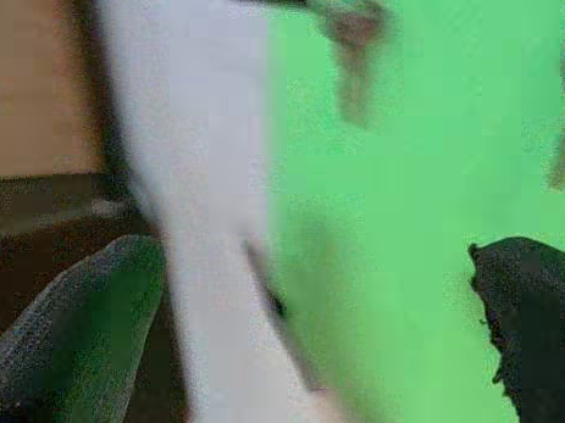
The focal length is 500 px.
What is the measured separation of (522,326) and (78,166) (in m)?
0.78

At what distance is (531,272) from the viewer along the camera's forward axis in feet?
0.27

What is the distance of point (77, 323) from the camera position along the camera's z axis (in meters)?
0.07

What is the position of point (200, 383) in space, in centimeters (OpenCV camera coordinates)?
(-12.7, 26.7, 76.7)

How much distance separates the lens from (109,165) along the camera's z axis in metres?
0.78

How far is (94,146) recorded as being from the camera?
2.512 ft

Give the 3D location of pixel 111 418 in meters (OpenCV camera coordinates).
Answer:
(-0.026, 0.032, 0.076)

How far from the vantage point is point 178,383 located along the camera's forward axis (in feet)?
2.65

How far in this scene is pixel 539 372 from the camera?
8.1 centimetres

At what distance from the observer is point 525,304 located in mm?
84

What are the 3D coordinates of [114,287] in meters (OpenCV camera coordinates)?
(-0.027, 0.012, 0.078)

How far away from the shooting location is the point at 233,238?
0.49 metres

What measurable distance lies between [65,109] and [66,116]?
0.01 metres

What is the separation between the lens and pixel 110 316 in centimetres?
7.6
